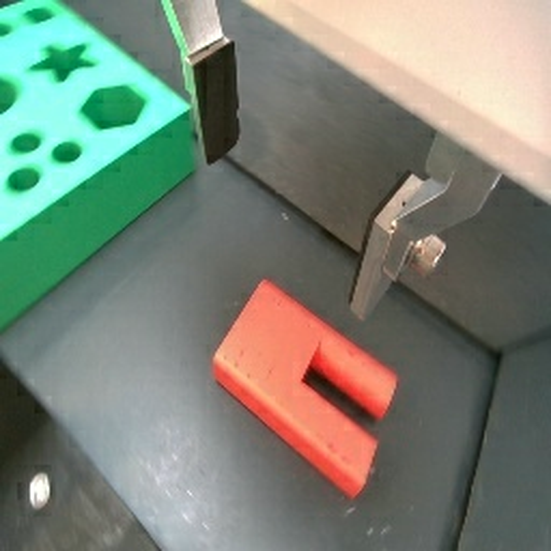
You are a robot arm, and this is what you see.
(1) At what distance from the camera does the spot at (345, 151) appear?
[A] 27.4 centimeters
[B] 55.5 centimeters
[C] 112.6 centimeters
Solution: [A] 27.4 centimeters
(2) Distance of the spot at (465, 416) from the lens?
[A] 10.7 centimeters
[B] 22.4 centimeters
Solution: [B] 22.4 centimeters
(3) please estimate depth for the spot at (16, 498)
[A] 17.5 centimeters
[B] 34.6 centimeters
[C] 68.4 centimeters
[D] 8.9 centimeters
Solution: [A] 17.5 centimeters
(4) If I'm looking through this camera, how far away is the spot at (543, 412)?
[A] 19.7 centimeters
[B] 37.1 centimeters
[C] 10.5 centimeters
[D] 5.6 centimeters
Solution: [A] 19.7 centimeters
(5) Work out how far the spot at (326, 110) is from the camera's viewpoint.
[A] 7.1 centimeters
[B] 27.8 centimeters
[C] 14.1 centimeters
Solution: [B] 27.8 centimeters
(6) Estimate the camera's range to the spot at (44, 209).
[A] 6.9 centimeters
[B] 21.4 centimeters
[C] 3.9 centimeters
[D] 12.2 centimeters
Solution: [B] 21.4 centimeters
